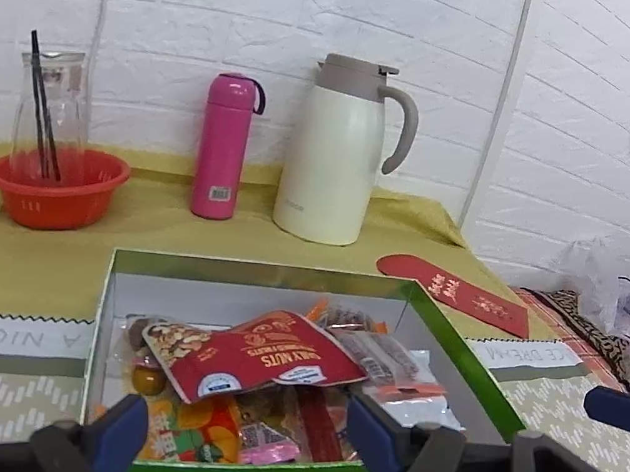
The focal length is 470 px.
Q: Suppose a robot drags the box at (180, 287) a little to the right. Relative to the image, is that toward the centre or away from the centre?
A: toward the centre
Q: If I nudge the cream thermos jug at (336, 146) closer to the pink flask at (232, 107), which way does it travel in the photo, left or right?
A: left
